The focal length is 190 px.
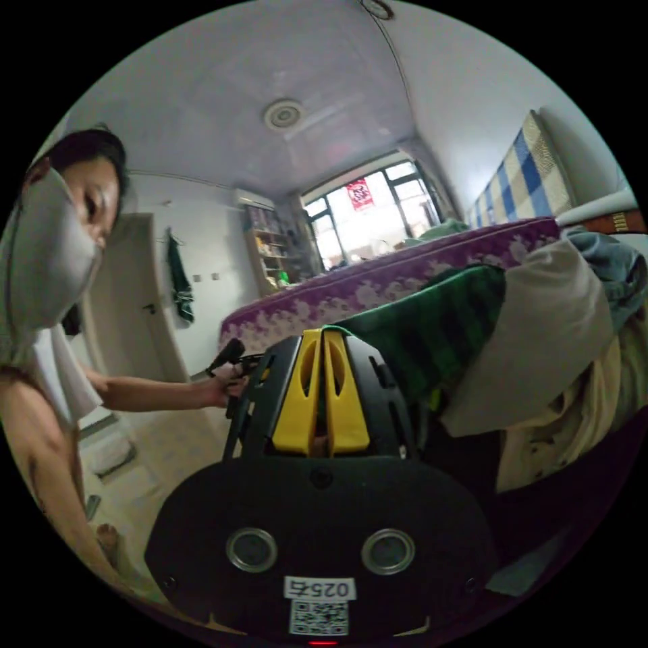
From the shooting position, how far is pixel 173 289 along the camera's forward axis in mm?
2064

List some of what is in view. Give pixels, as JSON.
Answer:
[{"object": "window", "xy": [364, 216]}, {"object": "beige garment", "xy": [540, 337]}]

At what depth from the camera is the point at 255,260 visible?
3.26 meters

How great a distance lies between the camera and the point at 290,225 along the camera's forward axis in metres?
4.11

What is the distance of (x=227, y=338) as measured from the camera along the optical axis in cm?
160.4
